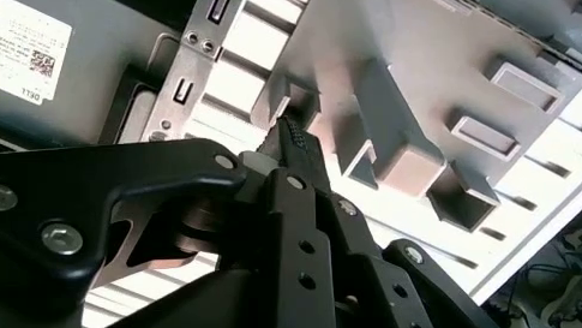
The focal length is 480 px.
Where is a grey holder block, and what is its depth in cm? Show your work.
Position in the image: (459, 209)
Edge pixels: (441, 220), (482, 176)
Size in pixels = sqrt((482 - 441)^2 + (220 - 176)^2) = 60 px
Physical size: about 5.1 cm
Depth = focal length * physical size / size in pixels = 480 * 5.1 / 60 = 40.8 cm
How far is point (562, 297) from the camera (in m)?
1.56
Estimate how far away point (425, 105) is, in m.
0.37
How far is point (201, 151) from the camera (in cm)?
11.5
